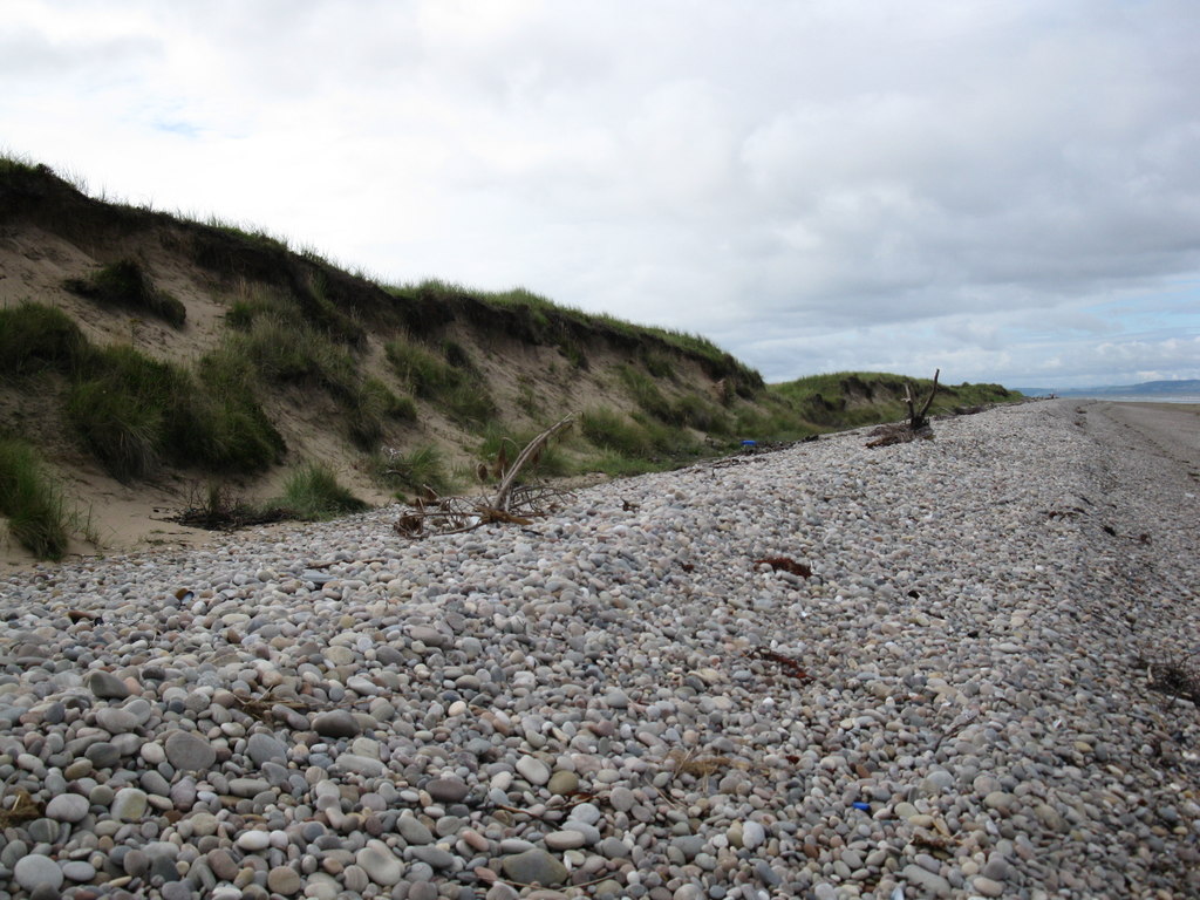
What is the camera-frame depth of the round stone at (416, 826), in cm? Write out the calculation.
Edges: (399, 814), (431, 843)
Actual size across the line of sight ≈ 14.2 cm
Size in pixels = √((431 − 399)² + (843 − 814)²) = 43 px
Focal length ≈ 770 px
Distance from the camera = focal length × actual size / size in pixels = 770 × 14.2 / 43 = 254.3 cm
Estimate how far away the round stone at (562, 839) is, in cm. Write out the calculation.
Edges: (544, 842), (585, 838)
Actual size across the line of sight ≈ 14.3 cm
Size in pixels = √((585 − 544)² + (842 − 838)²) = 41 px
Distance from the camera = focal length × actual size / size in pixels = 770 × 14.3 / 41 = 268.6 cm
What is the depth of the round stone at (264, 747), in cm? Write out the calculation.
Edges: (245, 750), (286, 750)
Actual size across the line of sight ≈ 14.6 cm
Size in pixels = 286 − 245 = 41 px
Distance from the camera = focal length × actual size / size in pixels = 770 × 14.6 / 41 = 274.2 cm
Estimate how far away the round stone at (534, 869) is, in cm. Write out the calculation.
Edges: (501, 863), (567, 870)
Actual size across the line of sight ≈ 21.7 cm
Size in pixels = √((567 − 501)² + (870 − 863)²) = 66 px
Distance from the camera = focal length × actual size / size in pixels = 770 × 21.7 / 66 = 253.2 cm
